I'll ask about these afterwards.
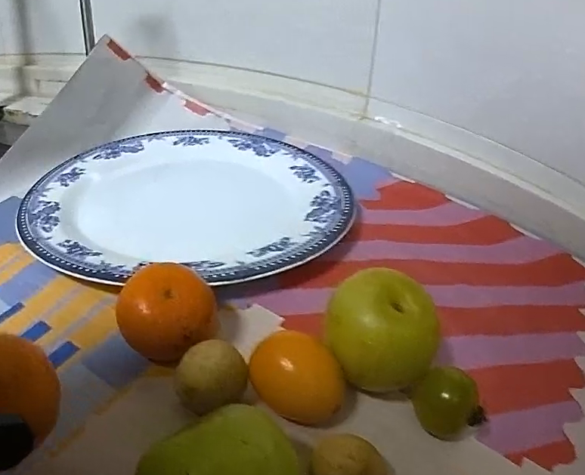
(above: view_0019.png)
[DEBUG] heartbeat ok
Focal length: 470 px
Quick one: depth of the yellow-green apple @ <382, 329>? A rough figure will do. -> 17 cm
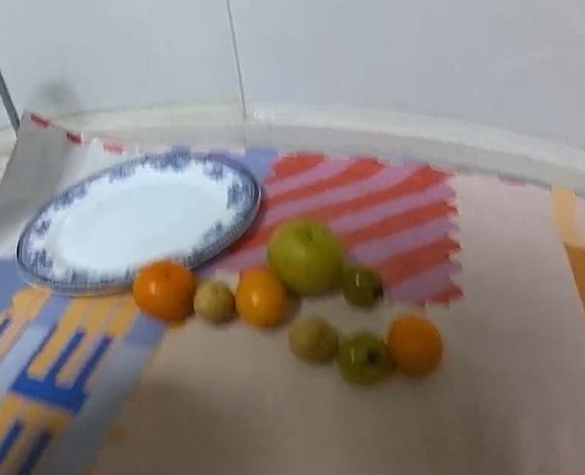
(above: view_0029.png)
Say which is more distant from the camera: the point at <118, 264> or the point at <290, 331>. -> the point at <118, 264>
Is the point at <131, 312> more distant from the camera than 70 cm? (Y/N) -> N
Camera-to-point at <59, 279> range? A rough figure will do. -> 32 cm
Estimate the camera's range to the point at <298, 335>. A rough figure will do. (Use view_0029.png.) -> 25 cm
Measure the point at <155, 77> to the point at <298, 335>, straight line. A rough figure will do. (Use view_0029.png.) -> 36 cm
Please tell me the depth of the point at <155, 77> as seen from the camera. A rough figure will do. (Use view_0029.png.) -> 48 cm
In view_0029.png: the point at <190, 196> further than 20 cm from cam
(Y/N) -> Y
